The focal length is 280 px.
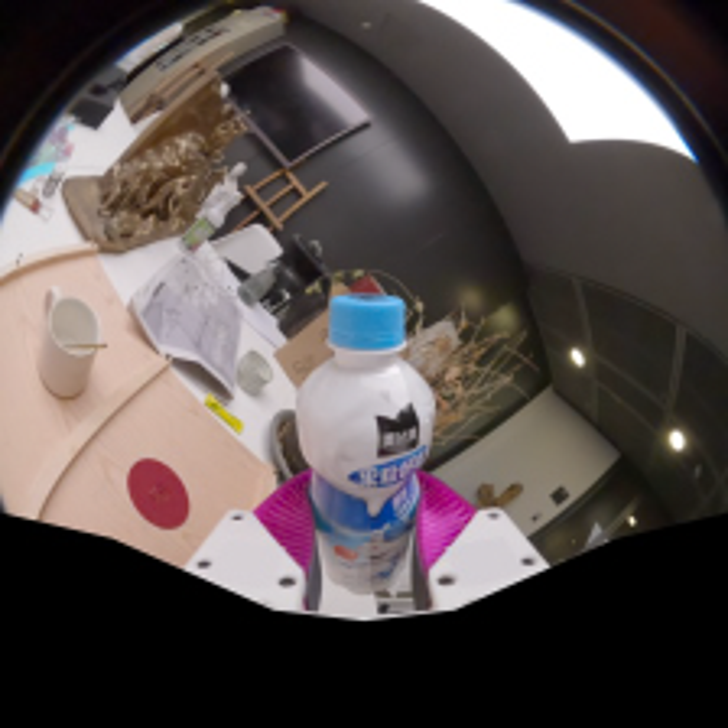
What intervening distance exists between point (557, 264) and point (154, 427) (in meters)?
2.92

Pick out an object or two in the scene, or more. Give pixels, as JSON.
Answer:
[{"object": "table", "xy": [82, 456]}]

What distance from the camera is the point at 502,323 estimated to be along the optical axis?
3014 millimetres

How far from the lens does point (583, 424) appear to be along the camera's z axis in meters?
3.03

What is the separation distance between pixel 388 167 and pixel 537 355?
9.724 feet

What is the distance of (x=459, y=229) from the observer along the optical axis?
2.39 m

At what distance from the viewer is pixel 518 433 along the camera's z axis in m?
3.54

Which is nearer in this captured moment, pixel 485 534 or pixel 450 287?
pixel 485 534

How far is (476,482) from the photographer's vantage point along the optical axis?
3.39 meters

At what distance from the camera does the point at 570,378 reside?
3.05m

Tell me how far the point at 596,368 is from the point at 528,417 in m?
1.51

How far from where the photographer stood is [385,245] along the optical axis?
2.35 metres

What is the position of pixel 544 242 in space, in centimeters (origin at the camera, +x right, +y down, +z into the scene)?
(164.0, -110.5, 204.7)

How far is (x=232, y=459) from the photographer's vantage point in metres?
0.41

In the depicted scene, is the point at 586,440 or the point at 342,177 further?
the point at 586,440

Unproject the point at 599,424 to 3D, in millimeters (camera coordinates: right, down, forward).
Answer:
(3140, 829, 2737)

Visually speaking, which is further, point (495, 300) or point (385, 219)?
point (495, 300)

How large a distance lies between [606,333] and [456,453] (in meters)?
2.65
